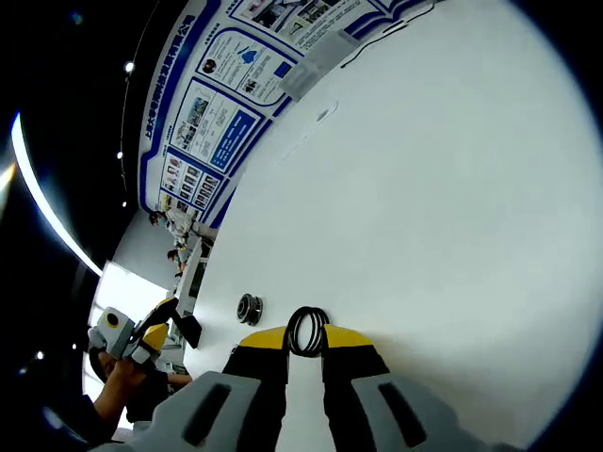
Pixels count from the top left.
How far from the camera would you say the spot at pixel (206, 284) is, in inches? Answer in a sentence. Answer: From the lens, the spot at pixel (206, 284) is about 23.7 inches away.
Can you measure the spot at pixel (261, 207) to the spot at pixel (206, 284), in inches? Answer in a sentence. Answer: The segment joining the spot at pixel (261, 207) and the spot at pixel (206, 284) has a length of 14.6 inches.
Verify: the spot at pixel (261, 207) has smaller depth from the camera than the spot at pixel (189, 151). Reply YES or NO. Answer: YES.
Give me the depth of the spot at pixel (285, 301). Answer in inches. Answer in a sentence. Answer: The depth of the spot at pixel (285, 301) is 8.1 inches.
What's the length of the vector from the spot at pixel (438, 309) to the spot at pixel (189, 151), in inches? Answer in a sentence. Answer: The 3D distance between the spot at pixel (438, 309) and the spot at pixel (189, 151) comes to 118.9 inches.
Which sits in front relative to the camera, the spot at pixel (438, 309) or the spot at pixel (323, 177)? Answer in a sentence. Answer: Between the spot at pixel (323, 177) and the spot at pixel (438, 309), the nearer to the camera turns out to be the spot at pixel (438, 309).
